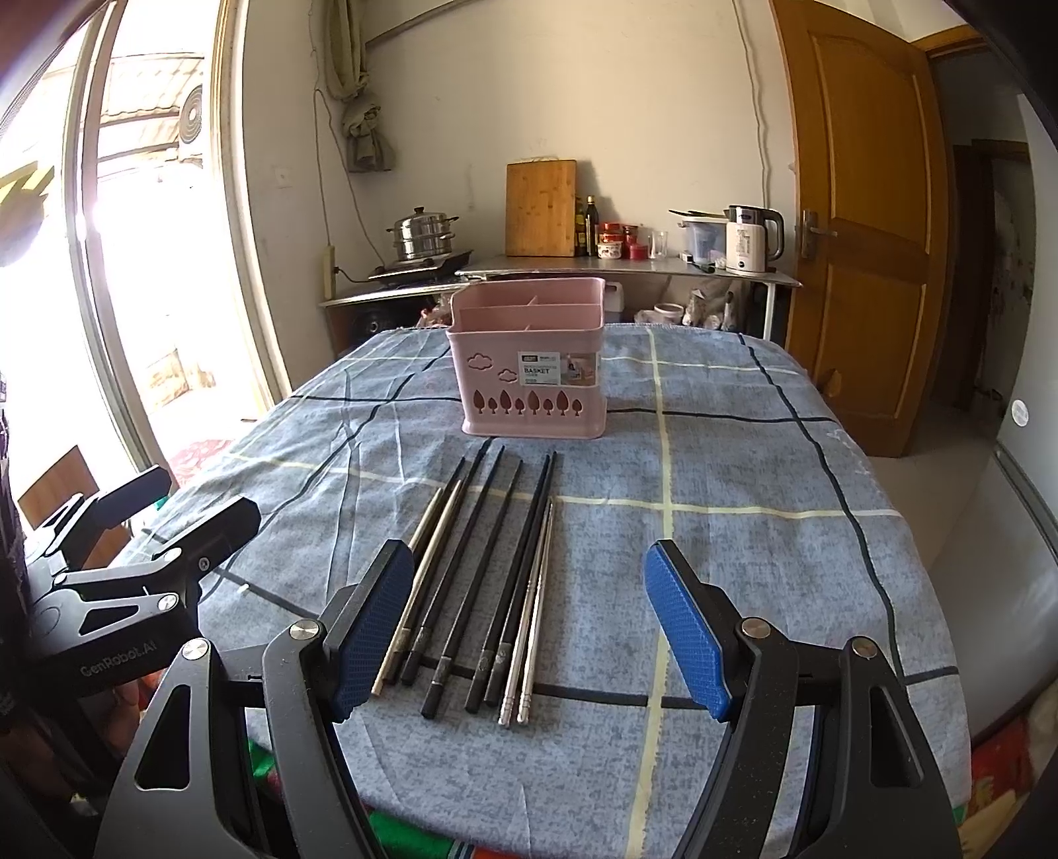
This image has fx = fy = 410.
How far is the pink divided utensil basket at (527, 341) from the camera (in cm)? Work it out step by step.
Physical size: about 13.9 cm
Edge pixels: (453, 358), (599, 357)
Size in pixels = sqrt((599 - 453)^2 + (358 - 357)^2) = 146 px
Depth = focal length * physical size / size in pixels = 410 * 13.9 / 146 = 39.0 cm
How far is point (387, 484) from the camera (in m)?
0.358
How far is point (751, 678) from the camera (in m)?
0.059
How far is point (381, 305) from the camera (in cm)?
162.6
